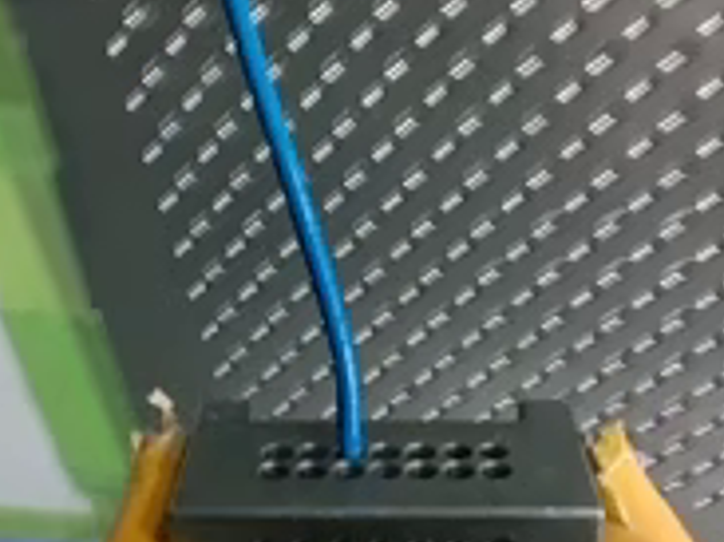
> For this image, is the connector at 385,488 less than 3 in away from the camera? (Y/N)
N
